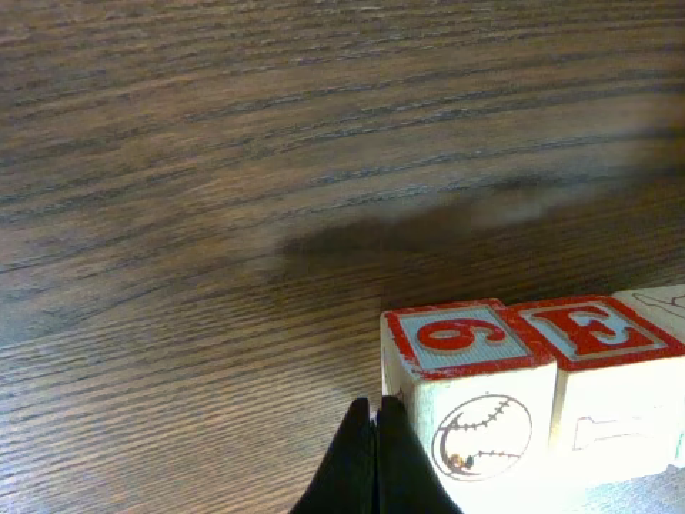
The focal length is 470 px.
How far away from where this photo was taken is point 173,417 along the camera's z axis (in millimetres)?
103

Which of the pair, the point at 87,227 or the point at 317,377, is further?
the point at 317,377

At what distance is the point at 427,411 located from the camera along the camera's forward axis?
8.3 centimetres

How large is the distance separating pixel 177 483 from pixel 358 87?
0.314ft

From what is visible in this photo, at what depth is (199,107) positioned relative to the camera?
8.5cm

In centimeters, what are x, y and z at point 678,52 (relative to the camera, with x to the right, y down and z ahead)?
(8.5, -5.2, 11.0)

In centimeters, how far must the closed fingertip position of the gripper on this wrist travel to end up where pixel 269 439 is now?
3.1

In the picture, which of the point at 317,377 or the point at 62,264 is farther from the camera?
the point at 317,377

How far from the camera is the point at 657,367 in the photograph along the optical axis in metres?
0.09

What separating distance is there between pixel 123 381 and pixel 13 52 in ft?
0.20

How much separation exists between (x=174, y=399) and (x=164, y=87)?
6.3 centimetres

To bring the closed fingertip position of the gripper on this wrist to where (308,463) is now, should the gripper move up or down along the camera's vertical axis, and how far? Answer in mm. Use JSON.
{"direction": "down", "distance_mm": 18}

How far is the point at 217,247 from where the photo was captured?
0.308ft

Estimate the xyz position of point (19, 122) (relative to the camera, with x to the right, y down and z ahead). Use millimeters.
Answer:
(-52, -22, 79)

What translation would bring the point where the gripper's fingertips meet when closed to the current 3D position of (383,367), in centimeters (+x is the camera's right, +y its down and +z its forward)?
(0.3, -0.7, 1.7)

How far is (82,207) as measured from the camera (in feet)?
0.28

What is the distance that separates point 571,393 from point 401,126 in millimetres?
63

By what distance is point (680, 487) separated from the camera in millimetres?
175

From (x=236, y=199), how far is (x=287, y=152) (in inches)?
0.53

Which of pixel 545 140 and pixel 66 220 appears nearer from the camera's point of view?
pixel 66 220

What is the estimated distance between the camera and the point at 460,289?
113 mm

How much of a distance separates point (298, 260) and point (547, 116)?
67 millimetres

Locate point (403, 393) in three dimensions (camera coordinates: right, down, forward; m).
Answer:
(0.012, 0.027, 0.090)

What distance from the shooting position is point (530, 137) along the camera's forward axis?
0.346 ft

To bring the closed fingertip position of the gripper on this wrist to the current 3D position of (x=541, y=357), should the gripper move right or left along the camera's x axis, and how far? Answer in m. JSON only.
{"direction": "right", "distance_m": 0.031}
